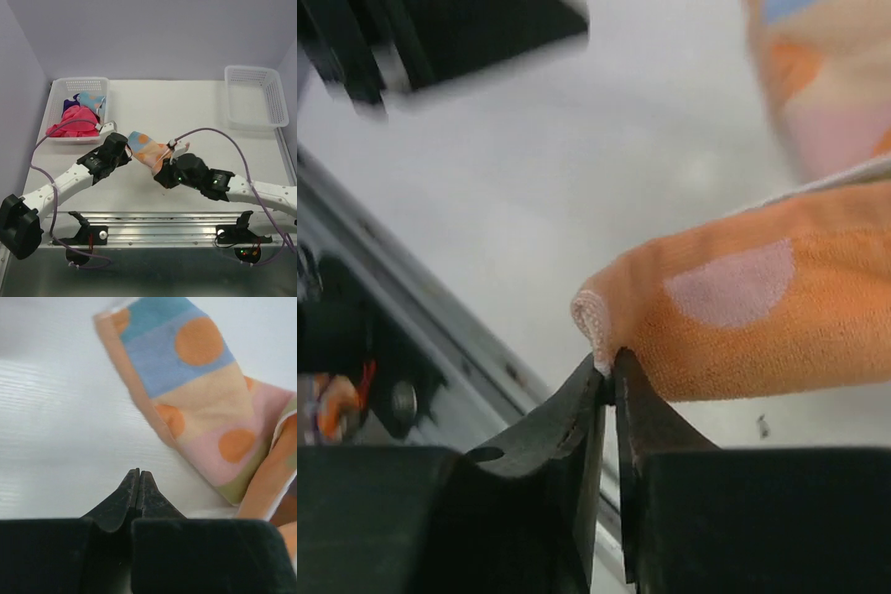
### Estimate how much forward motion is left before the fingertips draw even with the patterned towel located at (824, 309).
2.1 cm.

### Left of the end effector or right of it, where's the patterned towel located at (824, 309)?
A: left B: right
B

